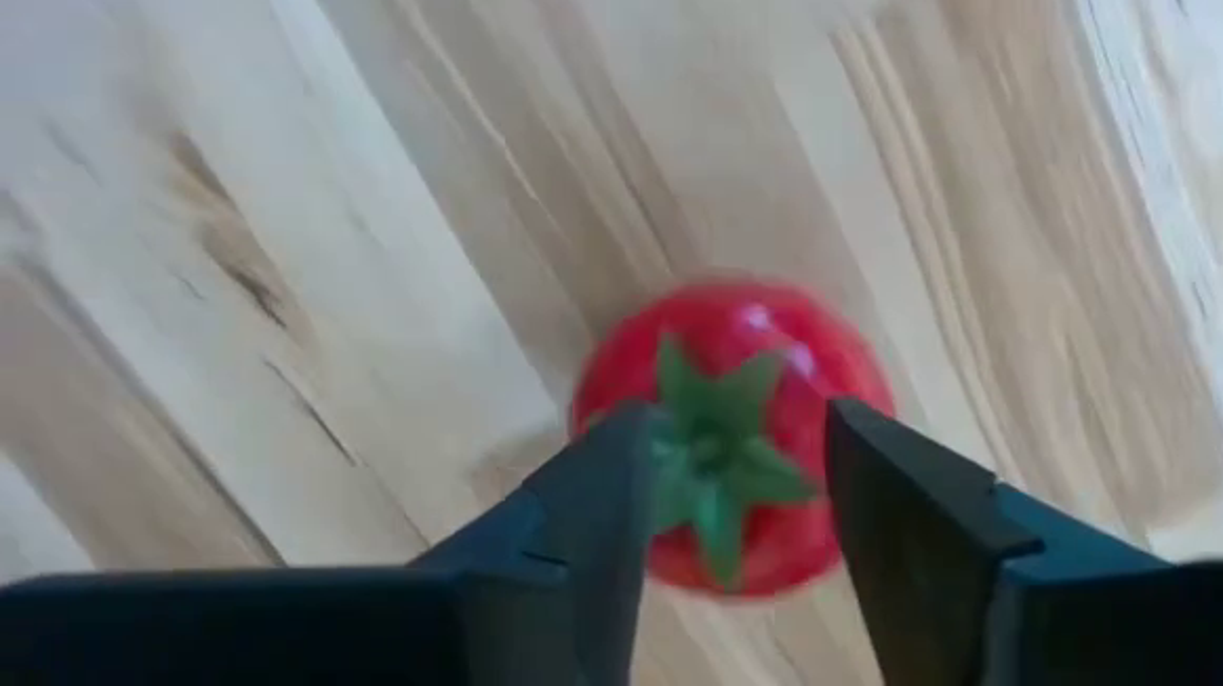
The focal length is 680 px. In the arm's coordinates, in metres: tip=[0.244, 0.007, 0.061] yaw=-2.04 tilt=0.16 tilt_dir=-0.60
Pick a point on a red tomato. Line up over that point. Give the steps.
Red tomato: at (727, 445)
Spot straight below the gripper: (744, 404)
Offset right in the picture: about -0.003 m
Offset up in the picture: about -0.007 m
Picture right, in the arm's axes = (cos(yaw), sin(yaw)) = (cos(-2.04), sin(-2.04)) = (-0.452, -0.892)
Picture up, in the arm's axes = (-sin(yaw), cos(yaw)) = (0.892, -0.452)
Move = offset right * picture right + offset up * picture up = -0.003 * (-0.452, -0.892) + (-0.007) * (0.892, -0.452) = (-0.005, 0.006) m
New position = tip + move = (0.244, 0.007) + (-0.005, 0.006) = (0.239, 0.013) m
Length of the move = sqrt((-0.005)^2 + 0.006^2) = 0.008 m
Already lined up (within 0.02 m)? 0.008 < 0.02, so yes
